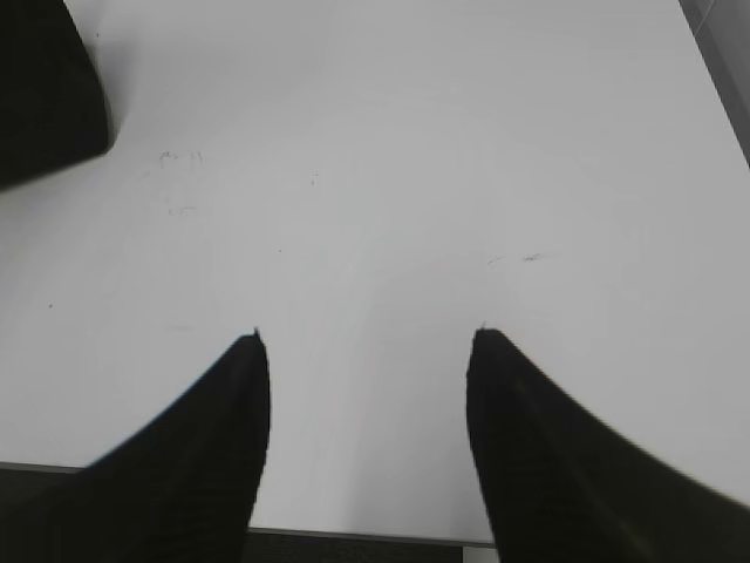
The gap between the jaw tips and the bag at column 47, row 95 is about 39.3 cm.
